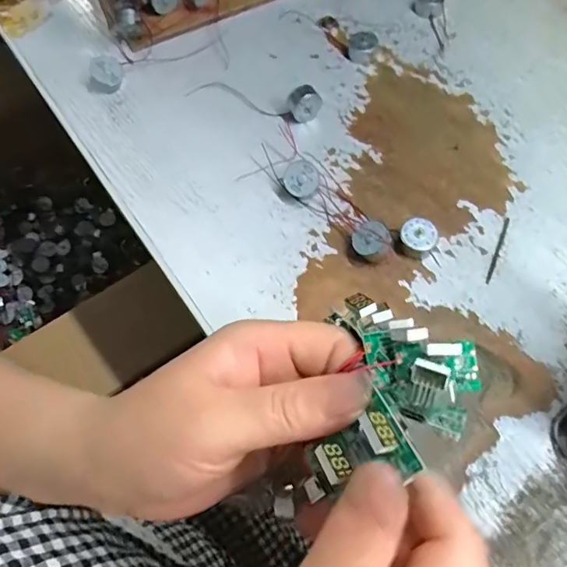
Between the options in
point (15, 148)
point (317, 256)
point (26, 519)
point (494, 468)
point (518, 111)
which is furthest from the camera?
point (15, 148)

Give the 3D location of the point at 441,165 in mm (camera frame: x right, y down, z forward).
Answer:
(112, -84, 338)

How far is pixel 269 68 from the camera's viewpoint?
1.297 feet

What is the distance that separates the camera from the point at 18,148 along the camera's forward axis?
0.73m

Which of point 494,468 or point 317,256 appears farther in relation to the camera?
point 317,256

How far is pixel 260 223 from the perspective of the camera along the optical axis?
12.60 inches

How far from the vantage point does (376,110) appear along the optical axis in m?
0.37

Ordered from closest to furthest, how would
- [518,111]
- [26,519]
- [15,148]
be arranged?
1. [26,519]
2. [518,111]
3. [15,148]

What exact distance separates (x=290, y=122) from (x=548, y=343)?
0.23 metres

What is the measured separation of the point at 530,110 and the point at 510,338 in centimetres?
18.5

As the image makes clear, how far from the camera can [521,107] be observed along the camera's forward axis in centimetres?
36.0

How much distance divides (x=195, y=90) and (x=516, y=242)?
264 millimetres

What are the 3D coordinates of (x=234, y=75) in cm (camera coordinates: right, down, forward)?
(-3.9, -16.9, 38.6)

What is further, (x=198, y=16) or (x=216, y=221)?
(x=198, y=16)

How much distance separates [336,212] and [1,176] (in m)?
0.64

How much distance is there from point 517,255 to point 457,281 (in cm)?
4.4

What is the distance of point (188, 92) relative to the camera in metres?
0.38

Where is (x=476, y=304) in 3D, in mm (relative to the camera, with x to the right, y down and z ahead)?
(119, 13, 294)

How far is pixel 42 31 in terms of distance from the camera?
1.406 feet

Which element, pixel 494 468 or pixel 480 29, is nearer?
pixel 494 468

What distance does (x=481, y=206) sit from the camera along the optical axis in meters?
0.32

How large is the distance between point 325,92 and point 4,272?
558 millimetres

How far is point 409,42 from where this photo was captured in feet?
1.31
